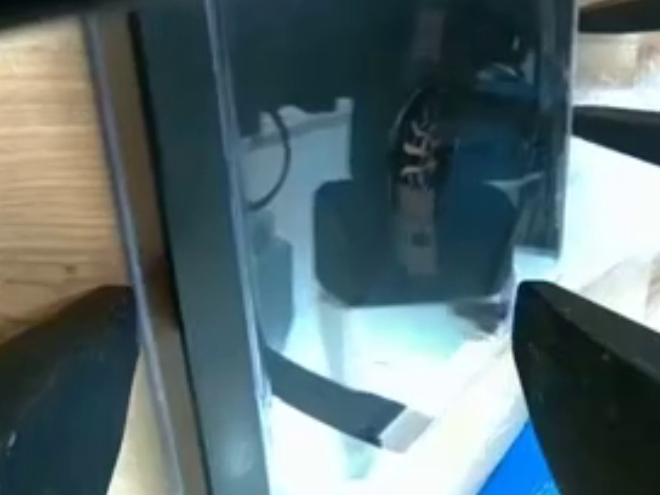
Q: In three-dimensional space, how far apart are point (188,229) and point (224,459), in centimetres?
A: 4.5 centimetres or so.
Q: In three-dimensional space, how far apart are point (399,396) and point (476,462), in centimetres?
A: 7.2 centimetres or so.
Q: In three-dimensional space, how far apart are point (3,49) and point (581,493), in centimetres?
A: 8.2 centimetres or so.
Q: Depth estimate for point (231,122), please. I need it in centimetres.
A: 11.1 centimetres, roughly.
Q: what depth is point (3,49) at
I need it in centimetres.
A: I'd estimate 8.3 centimetres.
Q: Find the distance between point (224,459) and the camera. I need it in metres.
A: Point (224,459) sits about 0.134 metres away.
